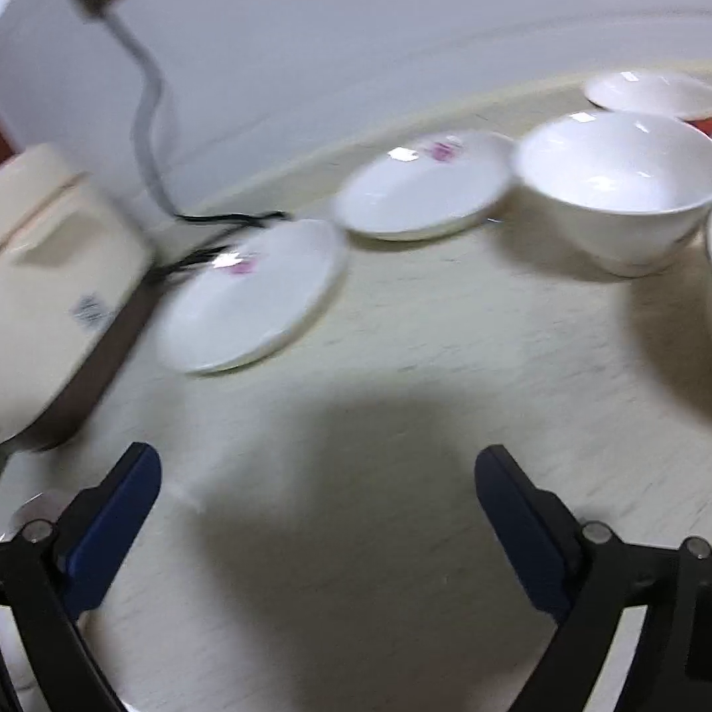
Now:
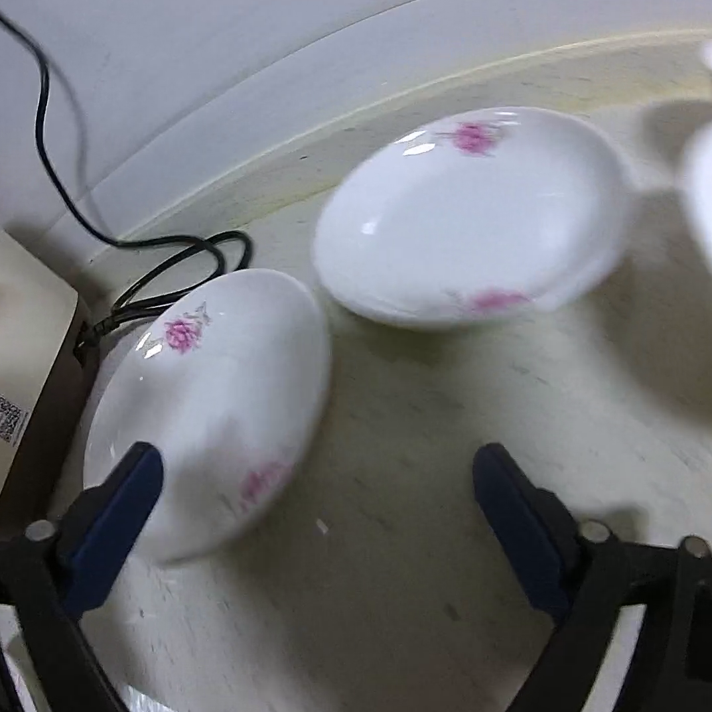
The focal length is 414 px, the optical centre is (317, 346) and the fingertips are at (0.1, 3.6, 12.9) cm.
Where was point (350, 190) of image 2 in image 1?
[363, 179]
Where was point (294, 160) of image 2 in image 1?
[326, 166]
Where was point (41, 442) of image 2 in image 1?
[112, 342]
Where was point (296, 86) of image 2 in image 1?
[331, 112]
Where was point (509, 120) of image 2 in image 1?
[466, 140]
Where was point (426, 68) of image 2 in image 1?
[417, 105]
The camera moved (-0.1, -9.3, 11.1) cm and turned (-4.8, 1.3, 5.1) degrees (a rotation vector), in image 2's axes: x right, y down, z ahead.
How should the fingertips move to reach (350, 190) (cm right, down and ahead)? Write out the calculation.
Same point in image 1: (363, 179)
Lens distortion: too large to triangulate
Estimated depth ≈ 23.0 cm
Right of the camera ≈ 1.9 cm
Down from the camera ≈ -9.1 cm
Offset = (right, down, depth) - fingertips = (1.9, -9.1, 23.0) - (0.1, 3.6, 12.9) = (1.8, -12.7, 10.1) cm
Between the fingers? no
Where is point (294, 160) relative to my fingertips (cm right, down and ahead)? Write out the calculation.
Same point in image 1: (326, 166)
Lens distortion: too large to triangulate
Estimated depth ≈ 30.6 cm
Right of the camera ≈ -1.8 cm
Down from the camera ≈ -14.8 cm
Offset = (right, down, depth) - fingertips = (-1.8, -14.8, 30.6) - (0.1, 3.6, 12.9) = (-1.9, -18.4, 17.7) cm
Between the fingers? no
